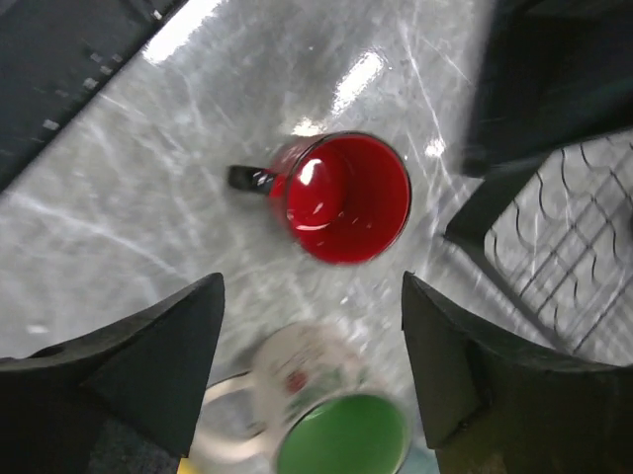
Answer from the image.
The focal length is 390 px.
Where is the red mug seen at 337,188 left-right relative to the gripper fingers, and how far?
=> right: 1.5 centimetres
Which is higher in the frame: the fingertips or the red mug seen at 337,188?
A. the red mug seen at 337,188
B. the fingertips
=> A. the red mug seen at 337,188
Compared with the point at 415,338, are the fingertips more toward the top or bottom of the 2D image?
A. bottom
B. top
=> B. top
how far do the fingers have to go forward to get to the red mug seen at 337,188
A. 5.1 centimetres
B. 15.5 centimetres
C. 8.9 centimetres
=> B. 15.5 centimetres
